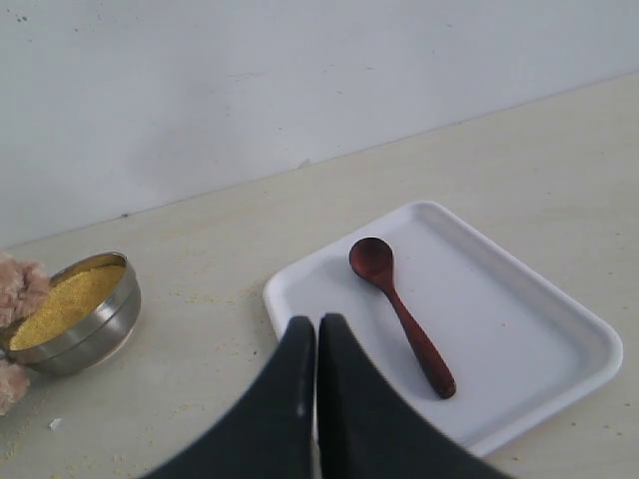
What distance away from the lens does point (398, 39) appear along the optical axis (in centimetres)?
59.8

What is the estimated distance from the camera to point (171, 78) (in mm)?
667

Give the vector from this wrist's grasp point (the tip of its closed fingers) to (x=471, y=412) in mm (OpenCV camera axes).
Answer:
(97, 89, 190)

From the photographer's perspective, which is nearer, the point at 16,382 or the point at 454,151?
the point at 16,382

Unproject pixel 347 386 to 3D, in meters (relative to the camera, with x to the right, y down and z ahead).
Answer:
(0.005, 0.029, 0.084)

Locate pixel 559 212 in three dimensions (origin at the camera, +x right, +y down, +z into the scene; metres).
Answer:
(0.212, -0.006, 0.436)

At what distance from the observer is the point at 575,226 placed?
414 mm

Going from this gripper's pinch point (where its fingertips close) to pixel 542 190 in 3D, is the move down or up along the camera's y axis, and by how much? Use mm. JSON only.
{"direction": "up", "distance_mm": 59}

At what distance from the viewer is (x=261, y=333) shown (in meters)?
0.45

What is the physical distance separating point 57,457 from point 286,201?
14.49 inches

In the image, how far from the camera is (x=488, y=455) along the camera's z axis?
0.932 feet

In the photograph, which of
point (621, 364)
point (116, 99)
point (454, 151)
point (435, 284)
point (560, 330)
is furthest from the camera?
point (116, 99)

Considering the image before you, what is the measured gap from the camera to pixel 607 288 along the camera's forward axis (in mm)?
351

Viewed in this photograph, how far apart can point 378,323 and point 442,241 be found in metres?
0.11

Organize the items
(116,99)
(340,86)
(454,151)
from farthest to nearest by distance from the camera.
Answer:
(116,99) > (340,86) > (454,151)

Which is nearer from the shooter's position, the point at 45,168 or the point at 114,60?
the point at 114,60

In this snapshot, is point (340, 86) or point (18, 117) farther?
point (18, 117)

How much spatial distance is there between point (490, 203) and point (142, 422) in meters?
0.37

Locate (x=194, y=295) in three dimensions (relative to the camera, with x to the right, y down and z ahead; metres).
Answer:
(-0.135, 0.085, 0.540)

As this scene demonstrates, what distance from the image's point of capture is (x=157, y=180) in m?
0.77

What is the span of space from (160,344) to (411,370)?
0.26 metres

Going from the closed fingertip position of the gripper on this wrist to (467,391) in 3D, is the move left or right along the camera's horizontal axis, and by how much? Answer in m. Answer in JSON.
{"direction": "right", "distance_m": 0.098}

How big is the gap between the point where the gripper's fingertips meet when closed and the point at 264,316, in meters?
0.35

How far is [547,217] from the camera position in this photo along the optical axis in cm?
43.6

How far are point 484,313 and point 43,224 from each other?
772mm

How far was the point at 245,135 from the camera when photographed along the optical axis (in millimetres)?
702
